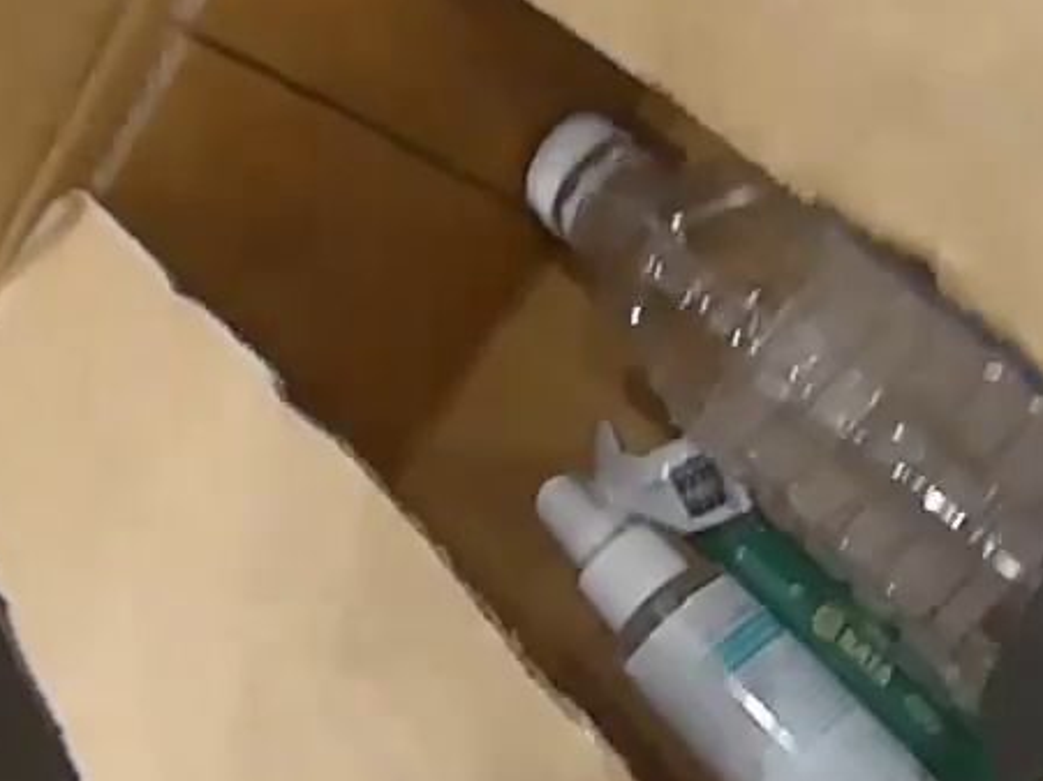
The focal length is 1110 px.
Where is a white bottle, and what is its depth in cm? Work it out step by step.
Pixel: (708, 657)
Endpoints: (682, 738), (790, 634)
Span in pixels = sqrt((790 - 682)^2 + (738 - 634)^2) = 150 px
True span: about 3.5 cm
Distance = focal length * true span / span in pixels = 1110 * 3.5 / 150 = 25.9 cm
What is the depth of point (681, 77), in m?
0.180
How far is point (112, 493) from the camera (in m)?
0.191
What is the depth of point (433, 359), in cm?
31.5
